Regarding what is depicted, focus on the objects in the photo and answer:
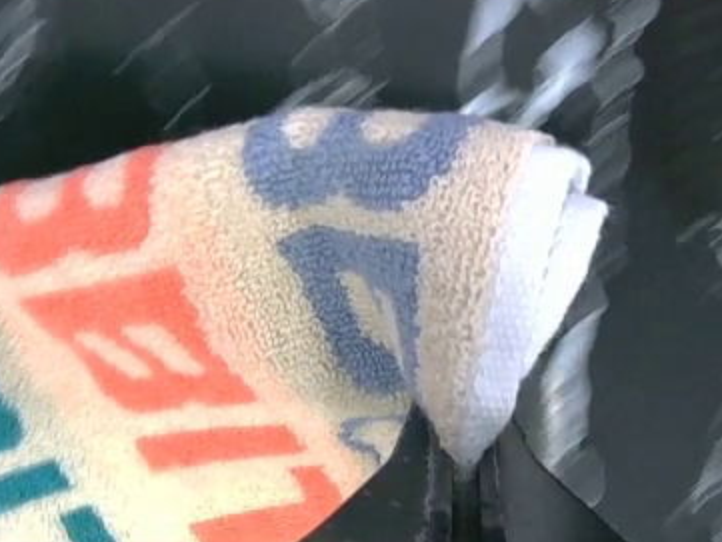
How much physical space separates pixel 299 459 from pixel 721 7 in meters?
0.21

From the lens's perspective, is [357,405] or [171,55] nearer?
[357,405]

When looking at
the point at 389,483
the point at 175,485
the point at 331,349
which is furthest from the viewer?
the point at 175,485

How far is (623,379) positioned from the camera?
0.828ft

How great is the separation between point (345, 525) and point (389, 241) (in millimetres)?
55

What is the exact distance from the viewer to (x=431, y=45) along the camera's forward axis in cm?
24.0

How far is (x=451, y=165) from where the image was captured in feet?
0.40

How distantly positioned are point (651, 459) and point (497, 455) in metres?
0.17

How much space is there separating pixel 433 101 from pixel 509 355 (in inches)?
5.55

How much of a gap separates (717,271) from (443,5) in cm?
12.8

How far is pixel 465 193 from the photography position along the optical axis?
11.9 centimetres

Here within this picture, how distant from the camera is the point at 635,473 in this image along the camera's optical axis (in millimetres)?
254

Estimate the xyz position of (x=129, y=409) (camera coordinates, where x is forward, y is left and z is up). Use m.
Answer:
(0.179, 0.050, -0.031)

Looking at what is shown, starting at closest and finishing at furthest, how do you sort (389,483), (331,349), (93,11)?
(389,483), (331,349), (93,11)

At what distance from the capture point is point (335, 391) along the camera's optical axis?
0.16m

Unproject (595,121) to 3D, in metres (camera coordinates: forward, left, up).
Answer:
(0.250, -0.076, 0.049)

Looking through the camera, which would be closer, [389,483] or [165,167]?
[389,483]

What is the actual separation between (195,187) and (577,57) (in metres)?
0.14

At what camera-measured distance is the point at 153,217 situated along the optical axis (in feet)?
0.53

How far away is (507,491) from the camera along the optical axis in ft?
0.31

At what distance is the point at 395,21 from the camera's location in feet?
0.78

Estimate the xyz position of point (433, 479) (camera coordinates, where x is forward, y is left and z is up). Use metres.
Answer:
(0.100, -0.009, -0.027)

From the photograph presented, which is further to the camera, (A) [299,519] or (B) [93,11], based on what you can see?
(B) [93,11]
